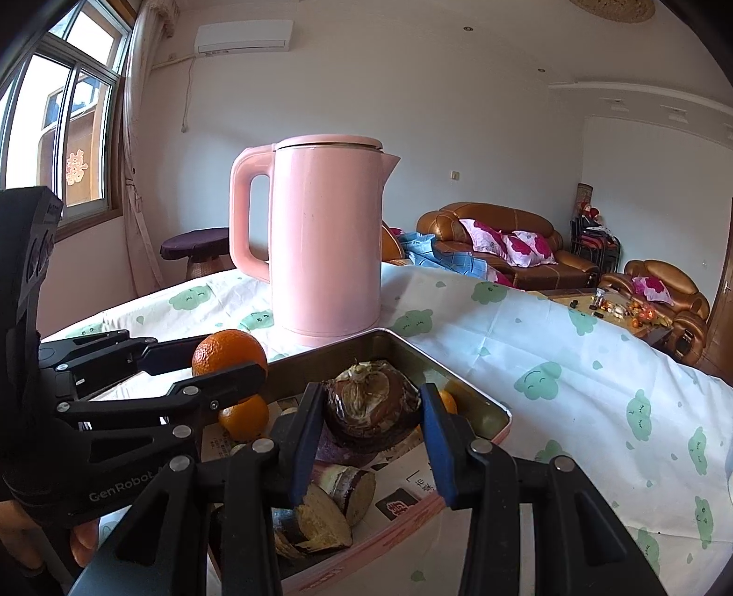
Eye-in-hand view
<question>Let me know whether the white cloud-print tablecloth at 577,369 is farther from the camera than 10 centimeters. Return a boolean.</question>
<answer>true</answer>
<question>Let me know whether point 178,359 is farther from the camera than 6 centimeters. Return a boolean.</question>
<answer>true</answer>
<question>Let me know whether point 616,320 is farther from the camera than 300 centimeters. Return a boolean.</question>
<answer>false</answer>
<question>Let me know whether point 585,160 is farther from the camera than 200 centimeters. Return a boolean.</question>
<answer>true</answer>
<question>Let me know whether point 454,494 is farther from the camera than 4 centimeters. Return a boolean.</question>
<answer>true</answer>
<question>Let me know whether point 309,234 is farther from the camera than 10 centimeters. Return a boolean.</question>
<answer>true</answer>
